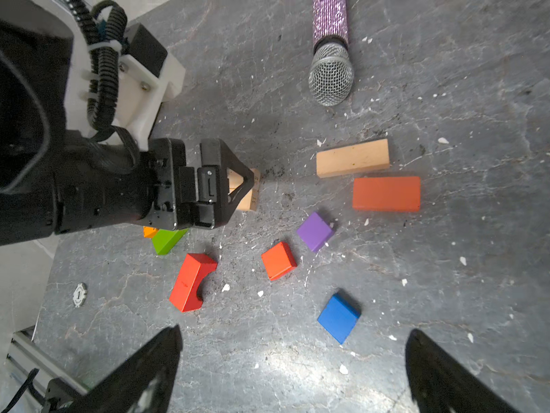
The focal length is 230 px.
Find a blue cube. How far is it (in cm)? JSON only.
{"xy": [339, 317], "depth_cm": 21.7}
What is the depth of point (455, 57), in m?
0.231
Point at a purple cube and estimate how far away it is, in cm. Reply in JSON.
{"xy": [315, 231], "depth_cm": 24.4}
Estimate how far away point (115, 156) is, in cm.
16.0
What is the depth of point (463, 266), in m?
0.197
